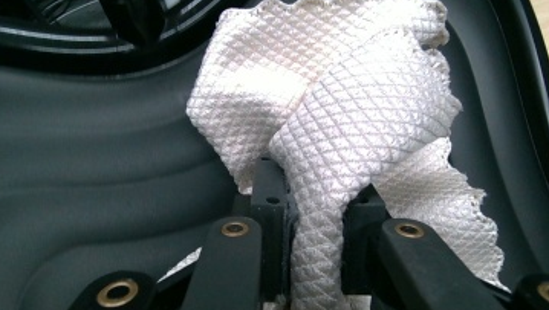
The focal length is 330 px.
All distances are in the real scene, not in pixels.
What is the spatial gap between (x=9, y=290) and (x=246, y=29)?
0.162 metres

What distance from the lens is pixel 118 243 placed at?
171mm

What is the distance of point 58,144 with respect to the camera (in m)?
0.176

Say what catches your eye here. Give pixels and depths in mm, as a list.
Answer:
- cloth [347,93]: 87 mm
- tray [66,155]: 175 mm

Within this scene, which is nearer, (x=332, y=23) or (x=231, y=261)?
(x=231, y=261)

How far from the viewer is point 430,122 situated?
0.089 meters

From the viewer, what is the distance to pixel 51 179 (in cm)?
17.1

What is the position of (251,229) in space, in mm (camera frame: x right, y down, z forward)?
(-5, 16, 70)

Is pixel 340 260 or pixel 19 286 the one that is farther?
pixel 19 286

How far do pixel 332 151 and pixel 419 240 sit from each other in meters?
0.029

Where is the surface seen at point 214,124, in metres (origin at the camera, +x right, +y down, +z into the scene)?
(-0.021, -0.011, 0.116)

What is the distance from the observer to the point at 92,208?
0.557 ft

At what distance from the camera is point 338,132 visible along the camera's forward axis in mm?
86

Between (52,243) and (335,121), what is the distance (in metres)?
0.158

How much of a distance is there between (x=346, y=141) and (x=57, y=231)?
0.157m

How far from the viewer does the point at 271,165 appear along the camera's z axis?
102 mm

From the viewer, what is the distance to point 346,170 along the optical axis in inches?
3.27

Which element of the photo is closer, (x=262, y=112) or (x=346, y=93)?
(x=346, y=93)
